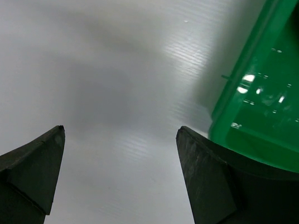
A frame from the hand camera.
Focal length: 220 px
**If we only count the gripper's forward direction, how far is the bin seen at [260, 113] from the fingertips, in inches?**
2.2

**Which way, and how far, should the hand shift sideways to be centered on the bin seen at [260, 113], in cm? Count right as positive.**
+14.6

